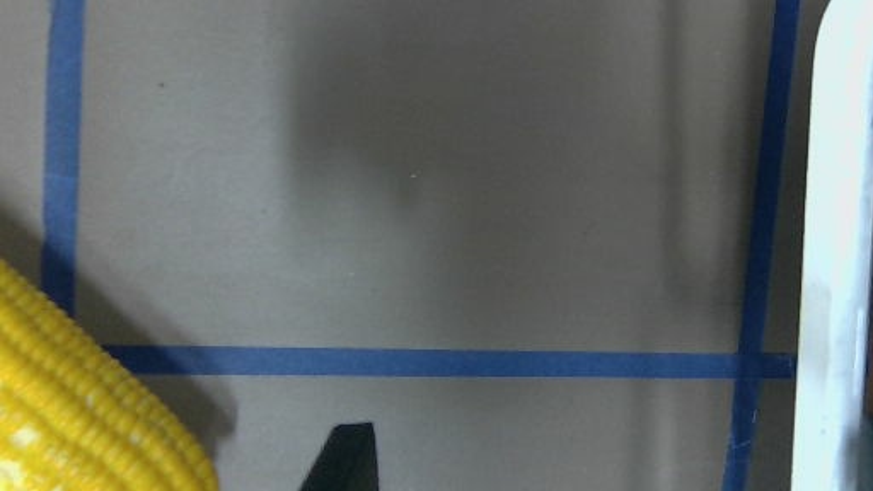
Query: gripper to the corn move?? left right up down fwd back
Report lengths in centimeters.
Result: 13.7 cm to the left, then 3.8 cm down, then 5.4 cm forward
